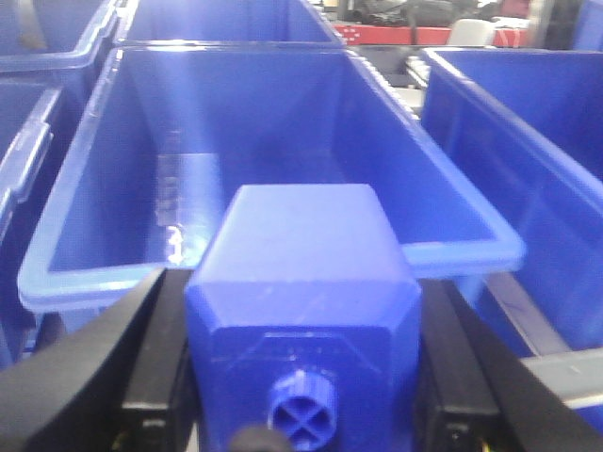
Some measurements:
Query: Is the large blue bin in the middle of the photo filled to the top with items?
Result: No, it looks empty.
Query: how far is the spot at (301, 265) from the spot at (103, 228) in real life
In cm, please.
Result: 39.2 centimeters
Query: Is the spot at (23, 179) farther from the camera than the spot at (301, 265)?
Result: yes
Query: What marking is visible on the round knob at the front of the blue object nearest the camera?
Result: It has a cross-shaped or spoked pattern inside a ring.
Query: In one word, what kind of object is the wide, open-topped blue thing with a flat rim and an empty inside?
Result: Bin
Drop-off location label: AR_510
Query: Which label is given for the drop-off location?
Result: AR_510
